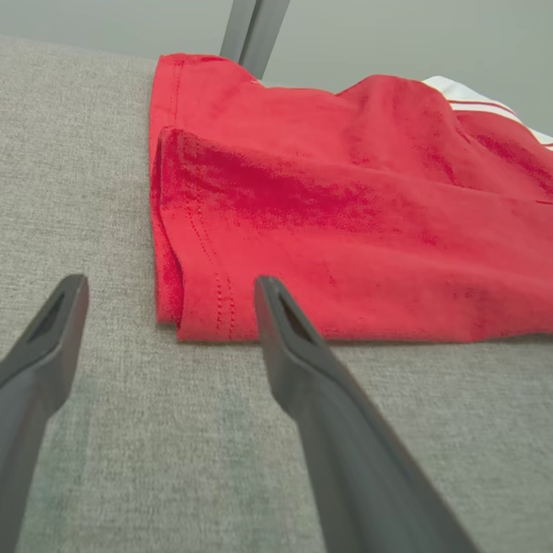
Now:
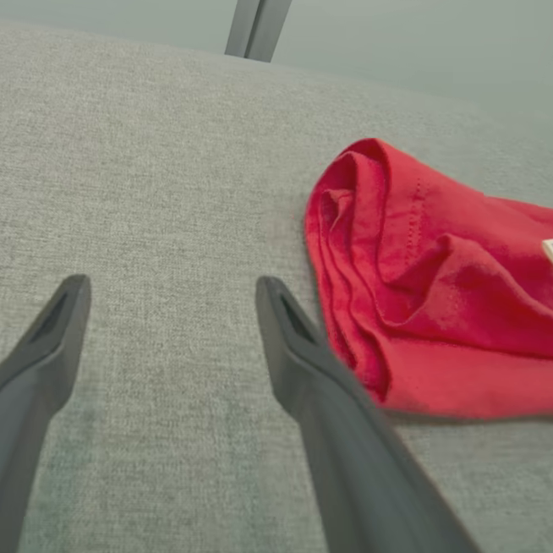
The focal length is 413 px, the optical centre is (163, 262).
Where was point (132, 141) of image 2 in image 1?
[116, 171]
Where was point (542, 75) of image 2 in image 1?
[536, 91]
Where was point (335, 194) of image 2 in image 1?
moved
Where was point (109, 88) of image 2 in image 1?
[93, 110]
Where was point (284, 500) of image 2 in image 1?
out of view
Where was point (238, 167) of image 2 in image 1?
hidden
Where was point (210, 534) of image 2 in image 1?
out of view
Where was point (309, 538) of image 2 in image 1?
out of view
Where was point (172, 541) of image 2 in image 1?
out of view
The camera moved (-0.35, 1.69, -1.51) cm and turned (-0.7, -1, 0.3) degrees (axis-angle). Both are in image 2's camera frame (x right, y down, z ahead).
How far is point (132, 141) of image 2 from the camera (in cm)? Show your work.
Match in image 1: (116, 171)
Lens distortion: small
Without the rotation = (116, 171) rotated by (0.7, 1, -0.3) degrees = (123, 166)
Parallax in y = 166 - 141 = 25 px
Pixels from centre = 166 - 262 = -96 px
Depth = (focal length * move down - pixels from centre * move ahead) / parallax = (413 * 1.69 - (-96) * (-1.51)) / 25 = (697.97 - 144.96) / 25 = 553.01 / 25 = 22.1 cm
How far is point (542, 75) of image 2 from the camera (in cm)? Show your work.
Match in image 1: (536, 91)
Lens distortion: too large to triangulate
Depth ≈ 67.2 cm
